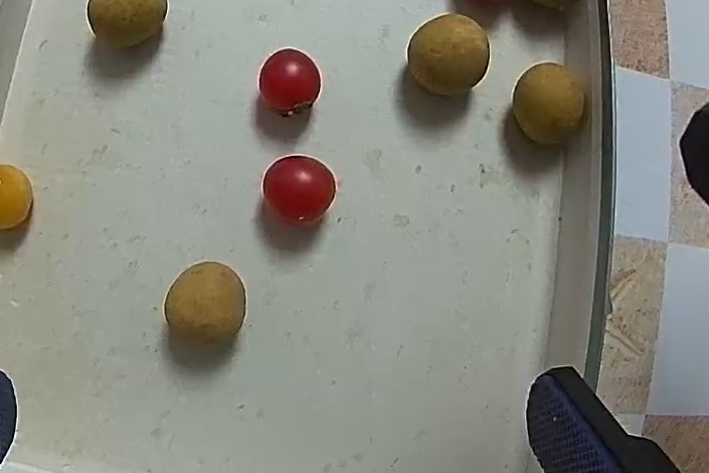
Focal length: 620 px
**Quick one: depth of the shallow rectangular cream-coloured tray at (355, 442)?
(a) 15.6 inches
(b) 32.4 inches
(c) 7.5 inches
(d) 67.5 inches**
c

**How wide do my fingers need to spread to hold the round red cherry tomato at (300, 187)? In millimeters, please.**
22 millimeters

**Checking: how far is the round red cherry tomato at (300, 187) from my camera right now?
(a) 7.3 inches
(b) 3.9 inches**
a

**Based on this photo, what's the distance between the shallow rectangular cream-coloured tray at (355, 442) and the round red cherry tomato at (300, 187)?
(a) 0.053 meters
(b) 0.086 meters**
b

